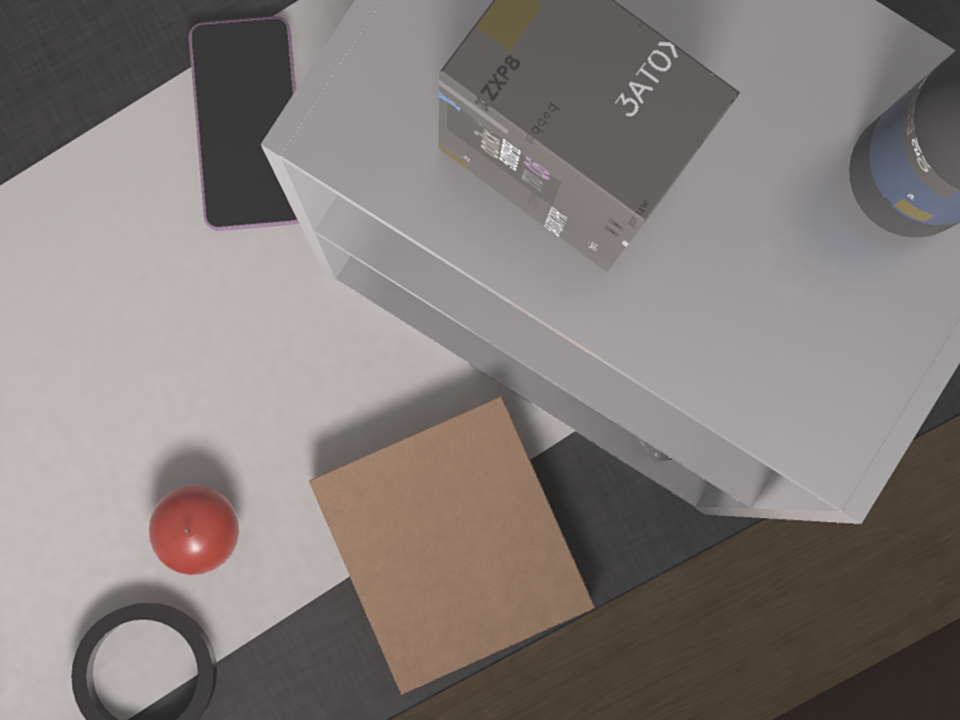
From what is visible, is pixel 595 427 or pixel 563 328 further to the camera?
pixel 595 427

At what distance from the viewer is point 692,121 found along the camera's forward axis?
690mm

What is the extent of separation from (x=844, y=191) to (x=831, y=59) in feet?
0.201

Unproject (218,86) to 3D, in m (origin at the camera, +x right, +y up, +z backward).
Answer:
(-0.186, 0.195, -1.319)

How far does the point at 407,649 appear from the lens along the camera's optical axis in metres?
1.260

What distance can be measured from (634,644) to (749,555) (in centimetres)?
15.7

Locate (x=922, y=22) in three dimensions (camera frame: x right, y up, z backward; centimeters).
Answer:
(32.1, 24.5, -134.4)

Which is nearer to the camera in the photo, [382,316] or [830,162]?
[830,162]

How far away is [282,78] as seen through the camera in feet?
4.333

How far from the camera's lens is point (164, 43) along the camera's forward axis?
1330 millimetres

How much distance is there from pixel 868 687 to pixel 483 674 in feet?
1.321

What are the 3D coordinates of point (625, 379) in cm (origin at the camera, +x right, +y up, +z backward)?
(8.4, -1.1, -107.2)

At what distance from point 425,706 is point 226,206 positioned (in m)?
0.827

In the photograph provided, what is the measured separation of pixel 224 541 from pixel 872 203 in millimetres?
587

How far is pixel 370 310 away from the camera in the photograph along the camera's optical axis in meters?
1.318

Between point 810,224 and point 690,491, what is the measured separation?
0.486 m

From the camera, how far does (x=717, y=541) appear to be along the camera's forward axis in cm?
131.3

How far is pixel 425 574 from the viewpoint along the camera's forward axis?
1.264 meters

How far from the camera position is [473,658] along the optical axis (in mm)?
1261

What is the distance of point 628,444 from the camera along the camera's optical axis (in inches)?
51.38
